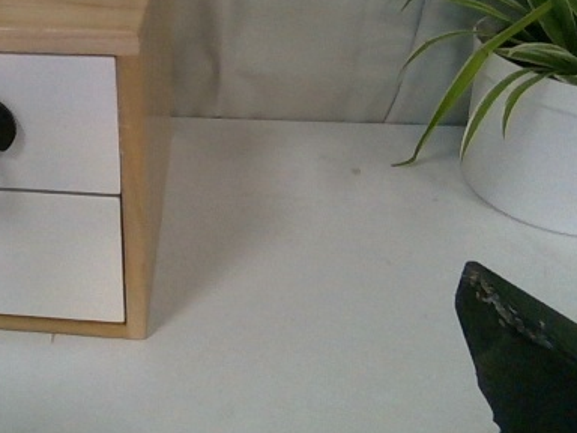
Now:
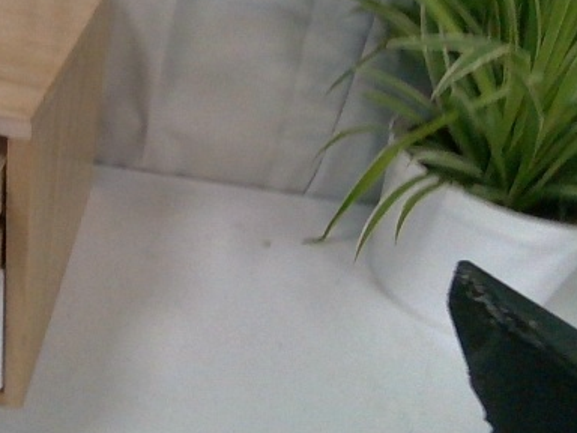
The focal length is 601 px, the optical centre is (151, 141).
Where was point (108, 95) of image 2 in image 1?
[178, 43]
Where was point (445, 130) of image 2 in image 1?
[536, 25]
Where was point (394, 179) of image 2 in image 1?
[486, 83]
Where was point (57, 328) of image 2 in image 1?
[164, 266]
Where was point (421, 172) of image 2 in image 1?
[516, 70]
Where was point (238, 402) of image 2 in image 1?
[355, 317]
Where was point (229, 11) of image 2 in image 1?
out of view
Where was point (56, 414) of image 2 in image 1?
[178, 341]
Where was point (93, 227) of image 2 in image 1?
[180, 173]
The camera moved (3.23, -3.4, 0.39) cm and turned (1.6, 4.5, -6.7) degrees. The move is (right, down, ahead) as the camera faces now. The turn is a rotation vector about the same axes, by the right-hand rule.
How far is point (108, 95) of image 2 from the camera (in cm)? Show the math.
Same point in image 1: (178, 43)
Lens distortion: small
With the camera's turn undone = (178, 43) rotated by (-1.6, -4.5, 6.7) degrees = (141, 61)
Disparity in y = 61 − 95 = -34 px
Pixels from centre = 61 − 141 = -80 px
Depth = (focal length × move down − pixels from centre × move ahead) ÷ disparity = (601 × (-3.4) − (-80) × 0.39) ÷ (-34) = (-2043.4 − (-31.2)) ÷ (-34) = -2012.2 ÷ (-34) = 59.2 cm
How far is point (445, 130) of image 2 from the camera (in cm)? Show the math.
Same point in image 1: (536, 25)
Lens distortion: small
With the camera's turn undone = (536, 25) rotated by (-1.6, -4.5, 6.7) degrees = (480, 88)
Disparity in y = 88 − 130 = -42 px
Pixels from centre = 88 − 141 = -53 px
Depth = (focal length × move down − pixels from centre × move ahead) ÷ disparity = (601 × (-3.4) − (-53) × 0.39) ÷ (-42) = (-2043.4 − (-20.67)) ÷ (-42) = -2022.73 ÷ (-42) = 48.2 cm
